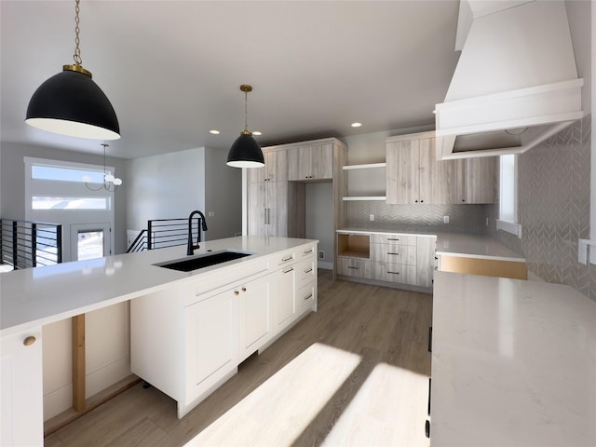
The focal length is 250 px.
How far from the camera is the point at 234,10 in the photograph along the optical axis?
5.80ft

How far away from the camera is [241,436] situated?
1.37 meters

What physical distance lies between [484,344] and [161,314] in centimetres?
164

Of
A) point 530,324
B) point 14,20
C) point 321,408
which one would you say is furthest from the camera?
point 14,20

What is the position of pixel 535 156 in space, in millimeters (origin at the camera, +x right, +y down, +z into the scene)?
(1605, -451, 1662)

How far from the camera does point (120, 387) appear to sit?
1.69 meters

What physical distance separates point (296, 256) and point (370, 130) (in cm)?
303

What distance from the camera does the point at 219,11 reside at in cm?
178

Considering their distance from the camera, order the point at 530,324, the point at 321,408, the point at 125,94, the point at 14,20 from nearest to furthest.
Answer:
1. the point at 530,324
2. the point at 321,408
3. the point at 14,20
4. the point at 125,94

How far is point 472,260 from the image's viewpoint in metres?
2.18

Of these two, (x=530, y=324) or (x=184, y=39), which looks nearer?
(x=530, y=324)

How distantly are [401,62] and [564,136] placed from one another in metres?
1.65

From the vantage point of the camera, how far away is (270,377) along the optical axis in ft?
6.07

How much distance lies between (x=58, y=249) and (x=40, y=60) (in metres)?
1.98

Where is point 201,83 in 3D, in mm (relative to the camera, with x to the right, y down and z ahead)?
(-1093, -1589, 2783)

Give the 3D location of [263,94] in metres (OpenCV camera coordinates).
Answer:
(-0.43, -1.60, 3.04)

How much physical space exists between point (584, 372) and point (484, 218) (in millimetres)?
3741

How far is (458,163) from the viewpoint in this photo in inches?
139

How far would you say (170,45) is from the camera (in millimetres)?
2143

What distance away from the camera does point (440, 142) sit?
143 centimetres

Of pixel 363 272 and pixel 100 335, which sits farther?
pixel 363 272

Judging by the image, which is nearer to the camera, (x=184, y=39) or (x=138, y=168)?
(x=184, y=39)

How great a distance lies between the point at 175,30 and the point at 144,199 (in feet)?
20.4
